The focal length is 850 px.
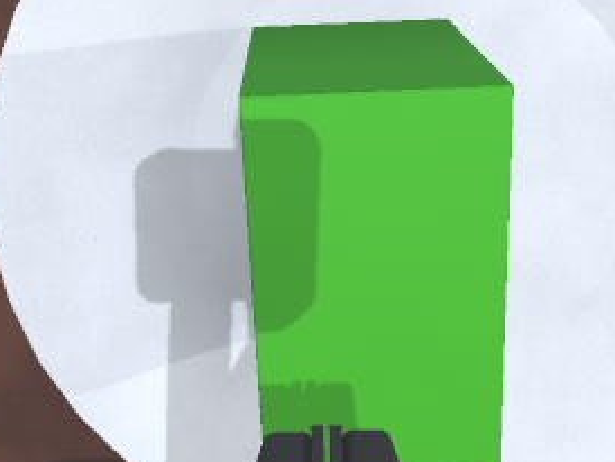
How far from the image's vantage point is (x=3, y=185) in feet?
0.628

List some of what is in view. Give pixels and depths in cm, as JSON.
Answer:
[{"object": "block", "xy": [380, 236], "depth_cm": 15.0}]

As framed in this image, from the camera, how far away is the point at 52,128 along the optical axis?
19.1cm

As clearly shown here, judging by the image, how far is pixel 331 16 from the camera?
7.70 inches

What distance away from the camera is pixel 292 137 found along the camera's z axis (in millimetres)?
142

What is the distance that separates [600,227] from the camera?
0.721 ft

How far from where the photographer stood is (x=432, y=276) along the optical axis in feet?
0.504

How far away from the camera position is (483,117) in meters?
0.141

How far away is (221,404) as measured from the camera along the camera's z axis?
22.8cm
